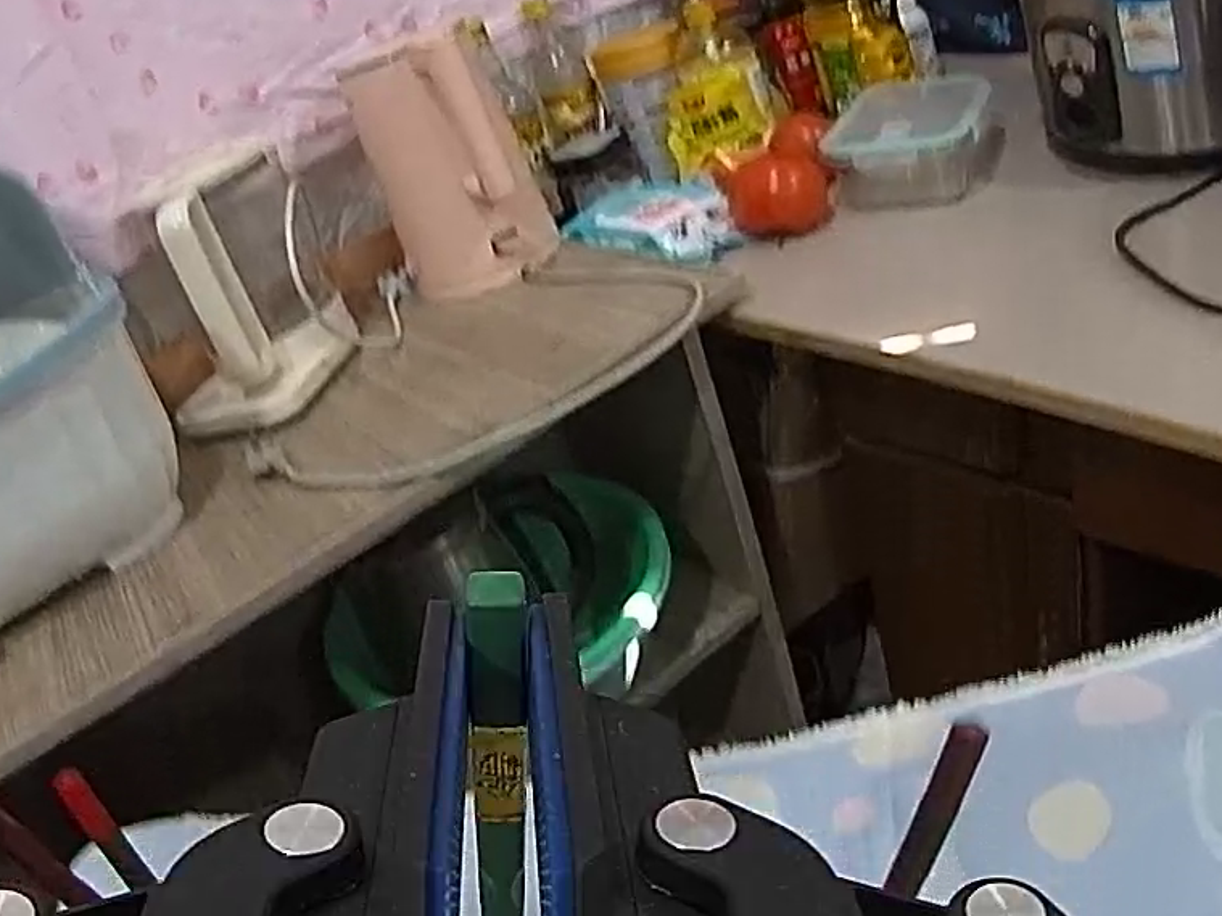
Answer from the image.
> Determine the length of the pink kettle. I need it in millimeters.
240 millimeters
> What's the z-distance of the pink kettle from the camera, in millimeters?
869 millimeters
